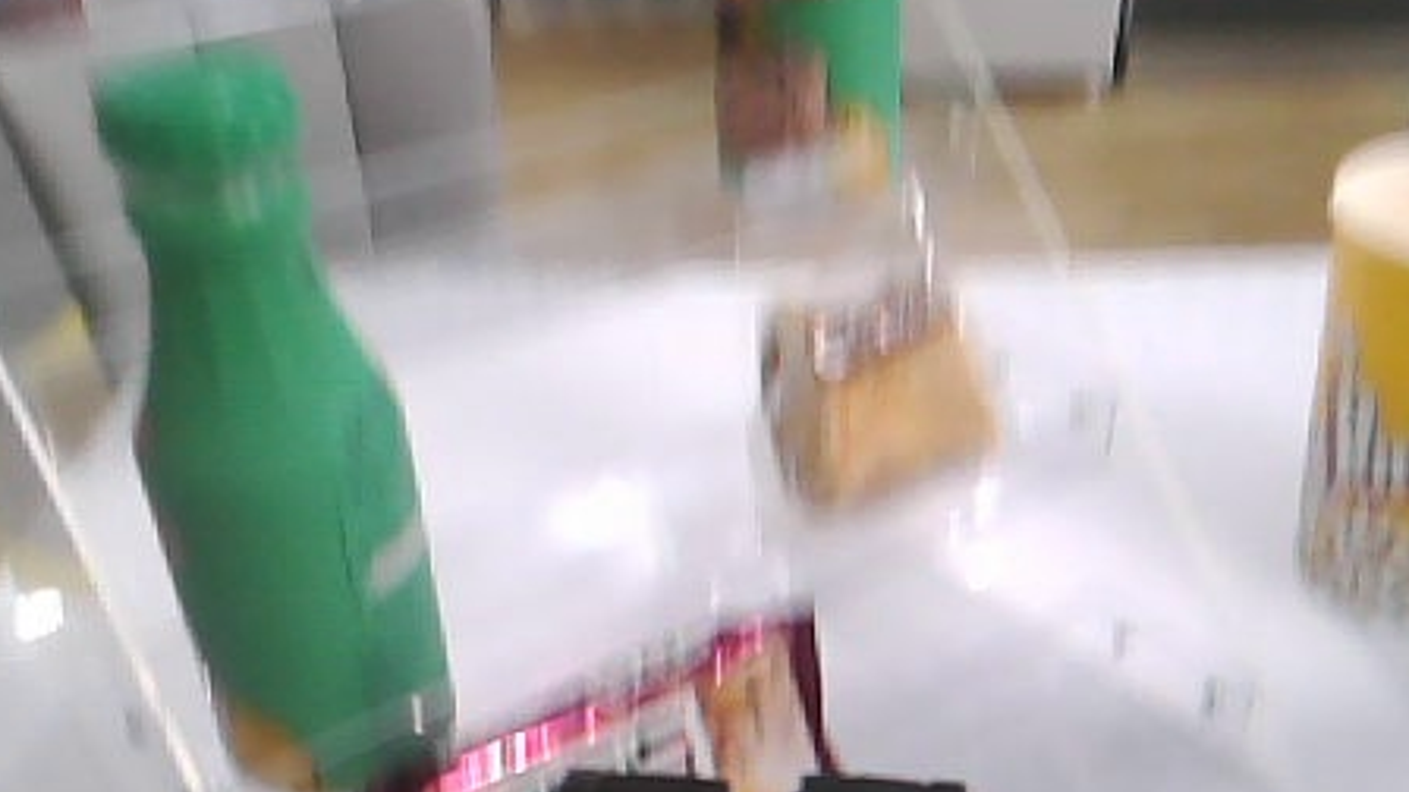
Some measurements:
the green bottle at <272, 435> max extent ... 0.188 meters.
the green bottle at <272, 435> width (real) ... 0.061 meters.
the green bottle at <272, 435> depth estimate ... 0.365 meters.
